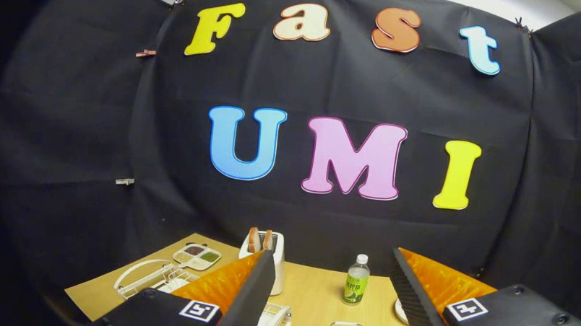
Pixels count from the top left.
* **range to the bottle at (357, 279) (cm):** 52.9
* **the desk at (309, 304) observed depth (cm):** 57.1
* **sensor-to-point (342, 291) distance (cm):** 63.5
* **distance from point (348, 321) to the bottle at (357, 279) (cm):** 15.1
* **depth to point (381, 232) (cm):** 79.3
* **point (307, 103) depth (from camera) (cm):** 82.7
* **camera-to-point (348, 321) distance (cm):** 48.6
* **depth to point (404, 200) (cm):** 76.4
